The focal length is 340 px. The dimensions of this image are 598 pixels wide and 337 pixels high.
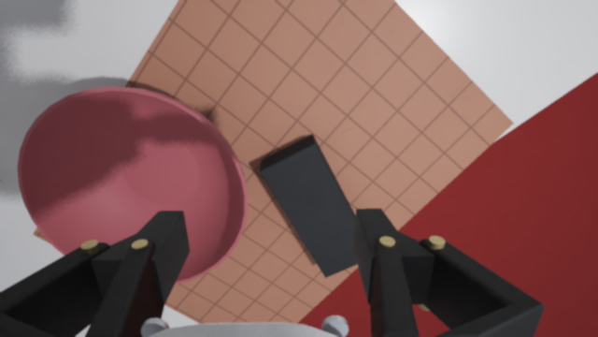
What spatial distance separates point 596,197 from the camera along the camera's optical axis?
115.6 cm

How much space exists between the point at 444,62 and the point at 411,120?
60 millimetres

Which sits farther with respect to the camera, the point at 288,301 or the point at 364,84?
the point at 288,301

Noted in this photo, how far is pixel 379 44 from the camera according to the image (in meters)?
0.307

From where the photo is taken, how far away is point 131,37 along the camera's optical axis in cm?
30.0

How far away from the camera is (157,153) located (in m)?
0.337

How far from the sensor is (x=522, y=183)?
1.125m

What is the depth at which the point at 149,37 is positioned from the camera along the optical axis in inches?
11.83

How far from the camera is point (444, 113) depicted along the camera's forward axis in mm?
334

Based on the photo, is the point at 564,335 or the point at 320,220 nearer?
the point at 320,220

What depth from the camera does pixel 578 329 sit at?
55.16 inches

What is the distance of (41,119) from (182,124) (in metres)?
0.106

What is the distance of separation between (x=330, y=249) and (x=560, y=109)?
1.049 m

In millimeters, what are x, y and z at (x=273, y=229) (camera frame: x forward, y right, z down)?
(381, -29, 69)

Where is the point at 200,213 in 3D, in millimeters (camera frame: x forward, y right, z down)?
(357, -104, 48)

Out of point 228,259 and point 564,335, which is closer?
point 228,259

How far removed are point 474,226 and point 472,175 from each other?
20.0 cm
